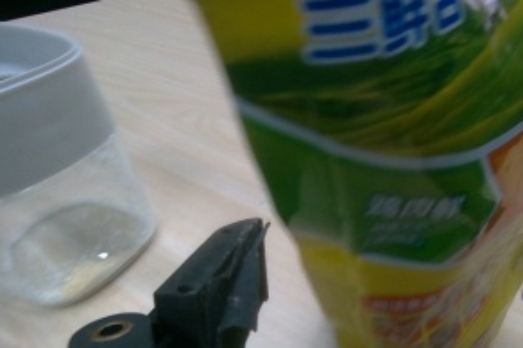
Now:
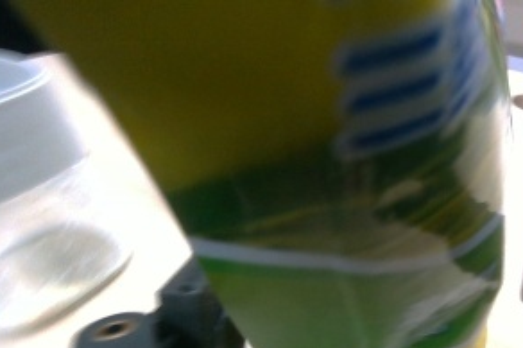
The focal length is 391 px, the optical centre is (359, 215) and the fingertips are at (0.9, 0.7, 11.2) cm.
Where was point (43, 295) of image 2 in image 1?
[76, 269]
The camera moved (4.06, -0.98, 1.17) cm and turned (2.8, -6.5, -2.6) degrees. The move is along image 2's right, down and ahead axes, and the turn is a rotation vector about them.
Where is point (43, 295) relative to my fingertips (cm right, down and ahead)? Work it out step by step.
Match in image 1: (76, 269)
Lens distortion: small
With the camera's turn undone = (76, 269) rotated by (-2.8, 6.5, 2.6) degrees = (135, 273)
Disparity in x = 135 − 43 = 92 px
Pixels from centre = 135 − 359 = -224 px
Depth = (focal length × move right − pixels from centre × move ahead) ÷ disparity = (391 × 4.06 − (-224) × 1.17) ÷ 92 = (1587.46 − (-262.08)) ÷ 92 = 1849.54 ÷ 92 = 20.1 cm
Right of the camera ≈ -16.4 cm
Down from the camera ≈ 4.2 cm
Offset = (right, down, depth) − fingertips = (-16.4, 4.2, 20.1) − (0.9, 0.7, 11.2) = (-17.3, 3.5, 8.9) cm
Between the fingers? no
